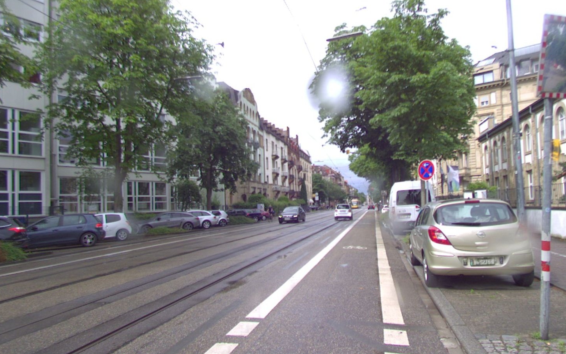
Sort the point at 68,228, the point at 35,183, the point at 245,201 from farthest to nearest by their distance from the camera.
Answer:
the point at 245,201
the point at 35,183
the point at 68,228

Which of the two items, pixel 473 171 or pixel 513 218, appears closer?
pixel 513 218

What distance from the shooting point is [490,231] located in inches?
236

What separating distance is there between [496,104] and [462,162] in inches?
331

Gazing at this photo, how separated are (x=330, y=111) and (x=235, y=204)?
2817 centimetres

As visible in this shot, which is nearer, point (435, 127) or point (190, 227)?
point (435, 127)

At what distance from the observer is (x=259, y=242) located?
1572cm

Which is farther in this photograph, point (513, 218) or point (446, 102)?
point (446, 102)

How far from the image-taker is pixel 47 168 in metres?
26.1

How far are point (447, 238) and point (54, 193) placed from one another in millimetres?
30928

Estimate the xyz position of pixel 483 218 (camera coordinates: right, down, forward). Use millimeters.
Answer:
(3296, 653, 6254)

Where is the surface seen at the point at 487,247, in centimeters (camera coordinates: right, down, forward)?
(321, 107, 596)

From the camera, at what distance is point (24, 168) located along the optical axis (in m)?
25.1

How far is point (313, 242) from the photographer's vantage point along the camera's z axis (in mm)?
14988

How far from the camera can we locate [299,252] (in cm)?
1159

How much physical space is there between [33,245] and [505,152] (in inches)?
1445

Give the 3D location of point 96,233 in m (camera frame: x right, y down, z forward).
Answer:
(-8.20, 2.41, 17.38)

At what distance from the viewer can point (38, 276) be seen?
910cm

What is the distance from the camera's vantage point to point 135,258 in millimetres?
11711

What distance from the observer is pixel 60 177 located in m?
30.3

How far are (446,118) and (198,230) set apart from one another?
67.1 feet

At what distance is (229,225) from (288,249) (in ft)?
77.1

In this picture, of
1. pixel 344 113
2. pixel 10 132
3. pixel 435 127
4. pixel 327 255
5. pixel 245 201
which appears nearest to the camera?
pixel 327 255
